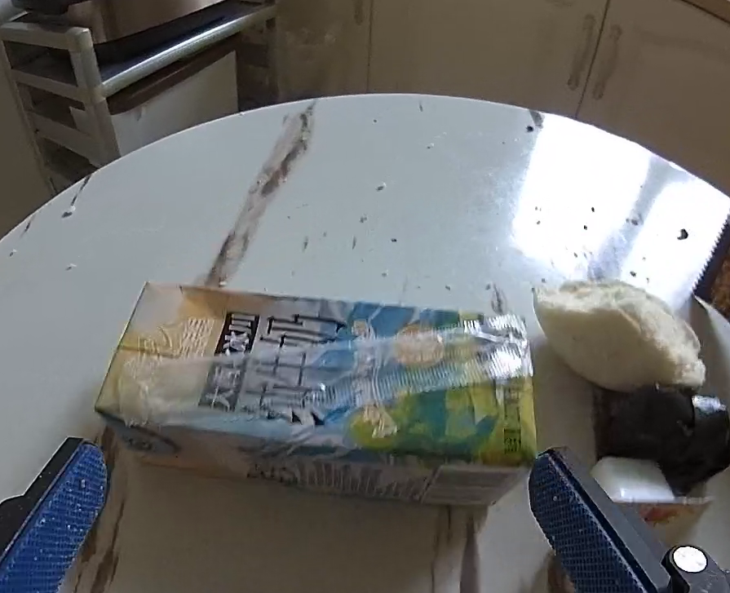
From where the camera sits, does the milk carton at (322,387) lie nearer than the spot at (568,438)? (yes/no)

yes

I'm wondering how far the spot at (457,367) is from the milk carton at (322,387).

about 0.039m

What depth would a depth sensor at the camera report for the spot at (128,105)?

about 0.673m

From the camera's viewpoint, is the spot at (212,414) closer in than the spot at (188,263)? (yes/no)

yes

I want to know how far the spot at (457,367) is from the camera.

about 0.146m

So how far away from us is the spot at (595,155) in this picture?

about 0.307m

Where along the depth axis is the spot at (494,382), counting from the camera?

about 0.143m

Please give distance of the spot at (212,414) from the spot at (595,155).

about 0.287m

